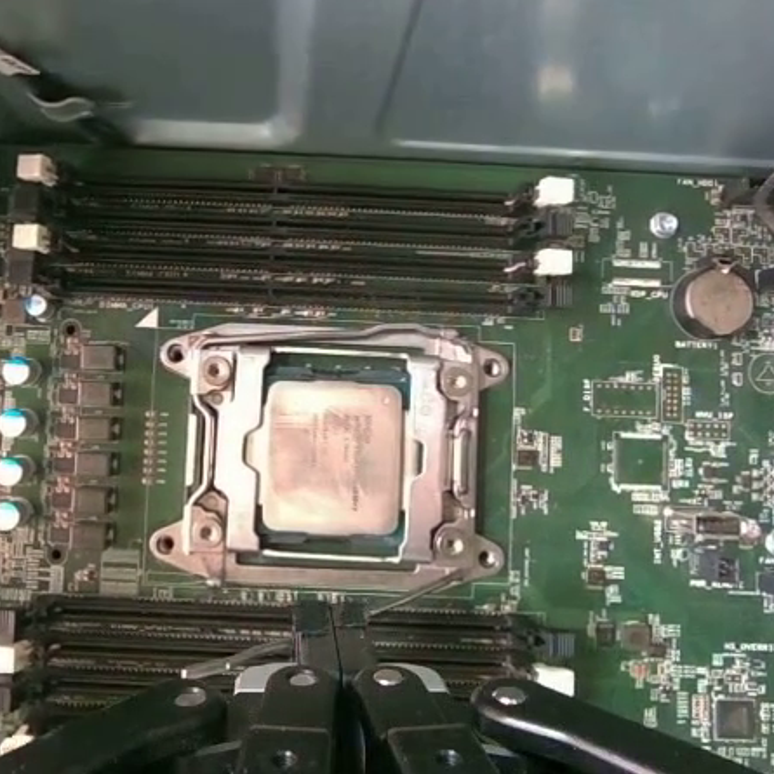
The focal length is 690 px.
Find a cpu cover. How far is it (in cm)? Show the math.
Pixel: (336, 345)
Edge pixels: (191, 453), (476, 461)
Apparent size = sqrt((476 - 191)**2 + (461 - 453)**2) = 285 px
Actual size ~ 8.2 cm
Depth = focal length * actual size / apparent size = 690 * 8.2 / 285 = 19.9 cm
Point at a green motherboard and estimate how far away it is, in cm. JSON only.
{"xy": [604, 534], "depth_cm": 20.2}
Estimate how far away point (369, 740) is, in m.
0.10
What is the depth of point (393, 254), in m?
0.21
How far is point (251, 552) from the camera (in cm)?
20.0
